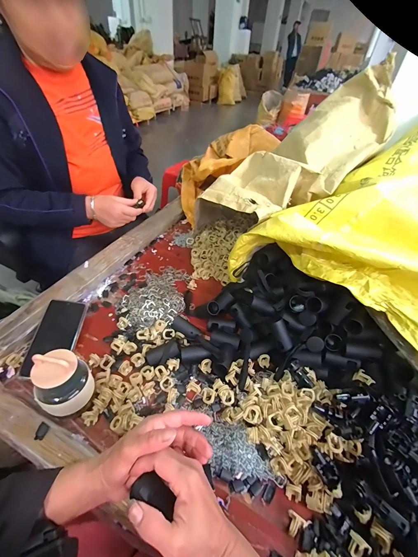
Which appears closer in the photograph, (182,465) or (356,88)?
(182,465)

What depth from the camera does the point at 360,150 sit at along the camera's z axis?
0.675 m

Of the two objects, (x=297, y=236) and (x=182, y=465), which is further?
(x=297, y=236)

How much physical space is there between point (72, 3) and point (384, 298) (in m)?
0.790

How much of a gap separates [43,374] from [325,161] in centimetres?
76.4

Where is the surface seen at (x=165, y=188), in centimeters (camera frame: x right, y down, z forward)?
(-29.1, -61.1, 172.4)

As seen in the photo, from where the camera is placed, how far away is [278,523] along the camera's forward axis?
0.351m

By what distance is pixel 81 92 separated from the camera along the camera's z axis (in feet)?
2.085

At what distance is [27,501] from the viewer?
244 millimetres

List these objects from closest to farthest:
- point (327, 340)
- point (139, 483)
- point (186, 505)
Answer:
point (186, 505) < point (139, 483) < point (327, 340)

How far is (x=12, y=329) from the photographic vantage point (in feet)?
1.647

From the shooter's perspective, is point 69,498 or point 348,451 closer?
point 69,498

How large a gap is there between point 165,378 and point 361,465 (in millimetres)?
334

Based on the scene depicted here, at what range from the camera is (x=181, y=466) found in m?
0.254

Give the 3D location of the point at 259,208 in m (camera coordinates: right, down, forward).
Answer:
(0.107, -0.148, 0.539)

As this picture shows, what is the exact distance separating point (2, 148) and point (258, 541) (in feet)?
2.838

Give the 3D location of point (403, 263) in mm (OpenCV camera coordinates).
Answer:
(309, -24, 405)

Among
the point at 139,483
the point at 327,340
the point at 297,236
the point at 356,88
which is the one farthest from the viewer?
the point at 356,88

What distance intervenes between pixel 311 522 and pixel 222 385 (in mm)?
216

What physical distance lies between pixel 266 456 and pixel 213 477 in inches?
3.42

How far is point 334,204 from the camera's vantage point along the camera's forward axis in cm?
51.5

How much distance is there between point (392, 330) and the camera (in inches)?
17.06

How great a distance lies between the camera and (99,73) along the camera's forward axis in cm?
65.5
